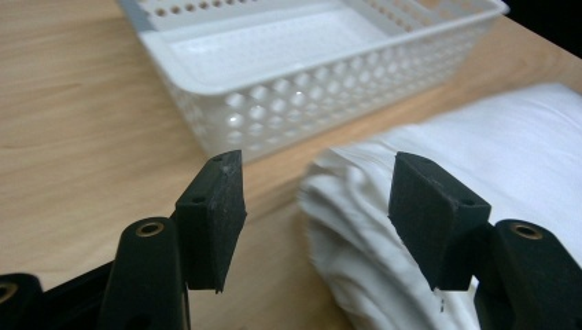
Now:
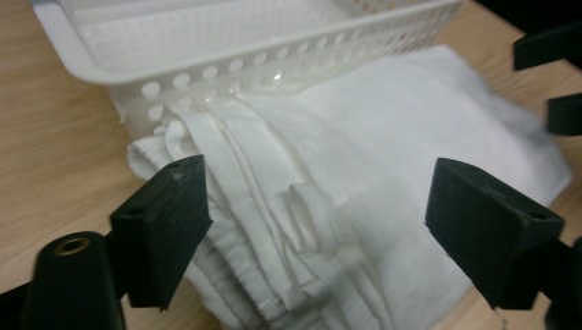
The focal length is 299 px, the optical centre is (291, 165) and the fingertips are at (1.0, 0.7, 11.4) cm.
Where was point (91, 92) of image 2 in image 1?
[159, 103]
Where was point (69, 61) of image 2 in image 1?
[175, 74]
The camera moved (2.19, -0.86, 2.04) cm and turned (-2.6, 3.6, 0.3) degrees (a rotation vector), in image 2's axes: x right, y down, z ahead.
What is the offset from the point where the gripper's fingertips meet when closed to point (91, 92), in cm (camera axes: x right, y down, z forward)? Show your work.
In image 1: (159, 103)
Lens distortion: small
Without the rotation = (159, 103) rotated by (2.6, -3.6, -0.3) degrees = (134, 87)
Parallax in x = 134 - 91 = 43 px
Pixels from centre = 134 - 291 = -157 px
Depth = (focal length * move right - pixels from centre * move ahead) / parallax = (299 * 2.19 - (-157) * 2.04) / 43 = (654.81 - (-320.28)) / 43 = 975.09 / 43 = 22.7 cm
Right of the camera = (x - centre x) * depth / focal length = (91 - 291) * 22.7 / 299 = -15.2 cm
Down from the camera = (y - centre y) * depth / focal length = (92 - 165) * 22.7 / 299 = -5.5 cm
From the fingertips = (right, down, depth) - fingertips = (-15.2, -5.5, 22.7) - (1.0, 0.7, 11.4) = (-16.2, -6.2, 11.3) cm
Would closing now pinch that exact spot? no
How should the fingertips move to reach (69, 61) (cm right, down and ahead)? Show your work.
In image 1: (175, 74)
Lens distortion: small
Without the rotation = (175, 74) rotated by (2.6, -3.6, -0.3) degrees = (150, 57)
Parallax in x = 150 - 69 = 81 px
Pixels from centre = 150 - 291 = -141 px
Depth = (focal length * move right - pixels from centre * move ahead) / parallax = (299 * 2.19 - (-141) * 2.04) / 81 = (654.81 - (-287.64)) / 81 = 942.45 / 81 = 11.6 cm
Right of the camera = (x - centre x) * depth / focal length = (69 - 291) * 11.6 / 299 = -8.6 cm
Down from the camera = (y - centre y) * depth / focal length = (61 - 165) * 11.6 / 299 = -4.0 cm
From the fingertips = (right, down, depth) - fingertips = (-8.6, -4.0, 11.6) - (1.0, 0.7, 11.4) = (-9.6, -4.7, 0.2) cm
Would closing now pinch that exact spot? no
